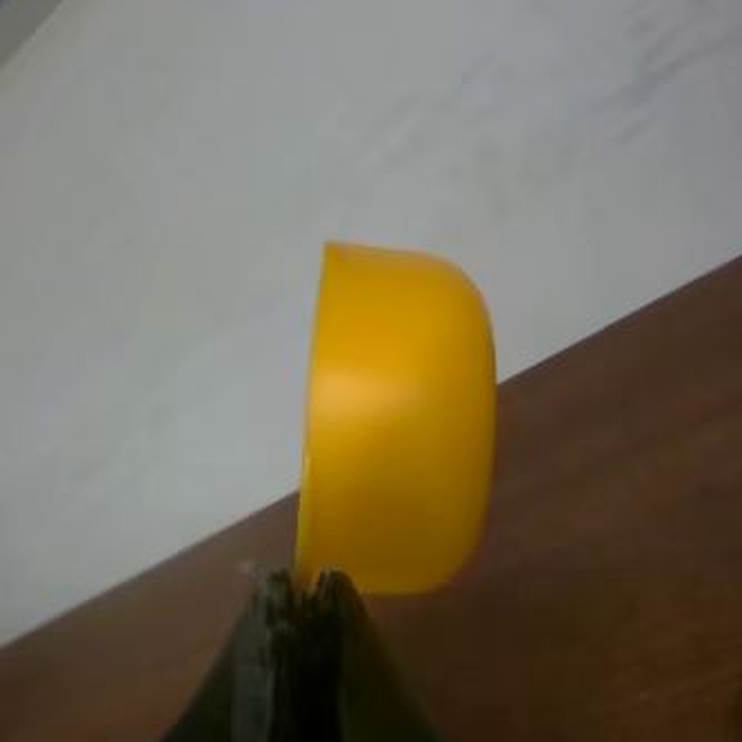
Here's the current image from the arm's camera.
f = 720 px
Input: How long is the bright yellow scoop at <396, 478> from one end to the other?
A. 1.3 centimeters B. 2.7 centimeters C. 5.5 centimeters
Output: C.
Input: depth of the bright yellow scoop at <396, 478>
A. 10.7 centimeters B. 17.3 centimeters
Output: A.
